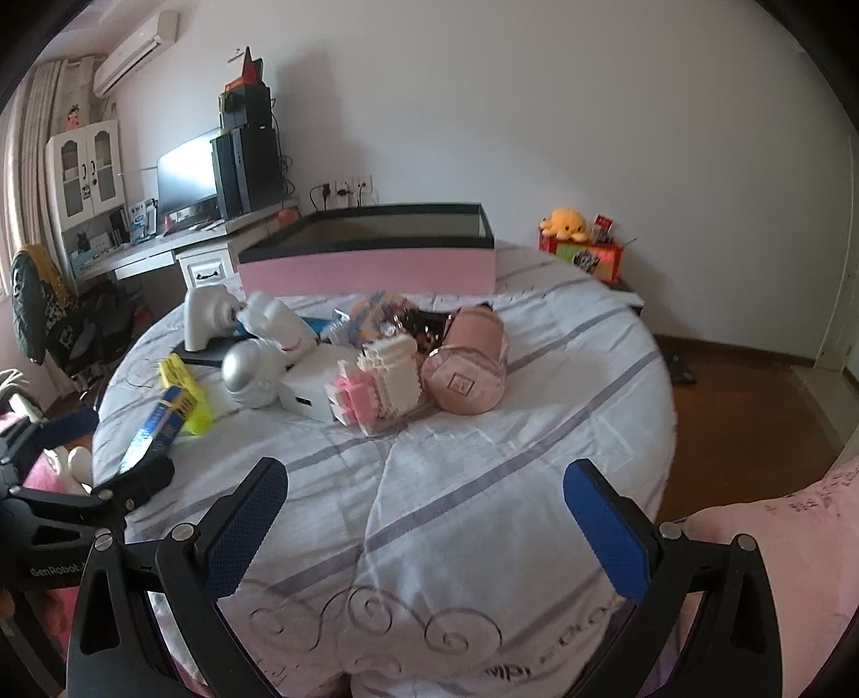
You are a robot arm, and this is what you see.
Relative to the camera, the yellow highlighter sits at a depth of 0.209 m.
The photo places the pink cylindrical pouch at x=463, y=374 at a depth of 0.175 m.
A gripper closing on the pink cylindrical pouch at x=463, y=374 needs an opening of about 0.045 m.
The camera is separated from the yellow plush toy by 1.085 m.
